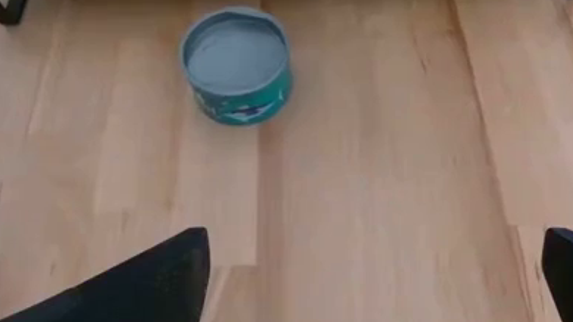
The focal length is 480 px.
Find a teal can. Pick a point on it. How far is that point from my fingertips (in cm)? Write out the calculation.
Where the fingertips would meet: pixel (384, 245), depth ≈ 10.9 cm
Teal can: pixel (235, 49), depth ≈ 28.1 cm
Forward = object depth - fingertip depth = 28.1 - 10.9 = 17.2 cm
Right of the fingertips ≈ -7.1 cm
Down from the fingertips ≈ -8.6 cm
Distance = √(forward² + right² + down²) = √(17.2² + (-7.1)² + (-8.6)²) = 20.5 cm
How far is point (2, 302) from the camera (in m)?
0.240
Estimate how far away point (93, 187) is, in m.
0.270
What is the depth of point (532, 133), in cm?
29.3
